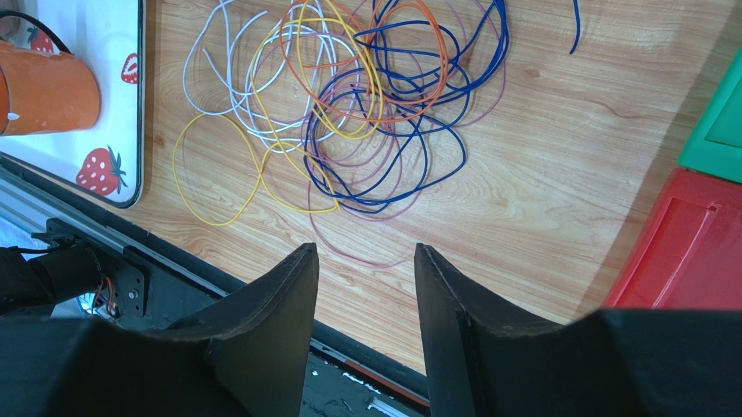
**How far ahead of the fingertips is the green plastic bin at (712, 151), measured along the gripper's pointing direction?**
0.060 meters.

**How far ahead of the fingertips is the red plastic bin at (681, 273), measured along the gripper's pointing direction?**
0.019 meters.

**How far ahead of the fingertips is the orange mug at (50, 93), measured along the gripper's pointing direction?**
0.247 meters.

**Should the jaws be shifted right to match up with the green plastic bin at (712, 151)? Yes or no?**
Yes.

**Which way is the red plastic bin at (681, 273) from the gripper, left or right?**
Right.

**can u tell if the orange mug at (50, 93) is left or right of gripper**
Left.

